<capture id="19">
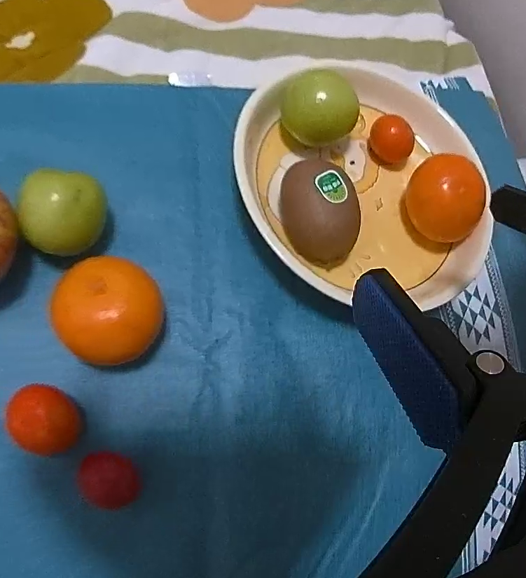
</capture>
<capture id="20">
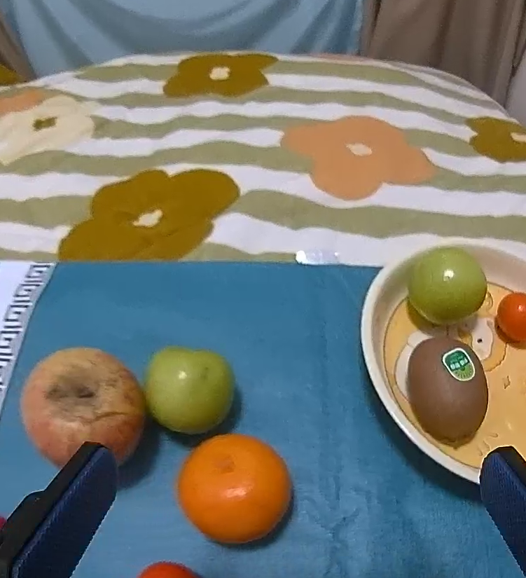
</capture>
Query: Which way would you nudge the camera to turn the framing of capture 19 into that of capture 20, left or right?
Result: left
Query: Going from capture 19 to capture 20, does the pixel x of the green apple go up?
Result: yes
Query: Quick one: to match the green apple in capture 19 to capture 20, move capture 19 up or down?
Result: down
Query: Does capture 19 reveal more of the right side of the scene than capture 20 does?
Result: yes
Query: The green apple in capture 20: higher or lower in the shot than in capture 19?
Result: lower
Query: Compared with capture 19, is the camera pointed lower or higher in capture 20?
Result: higher
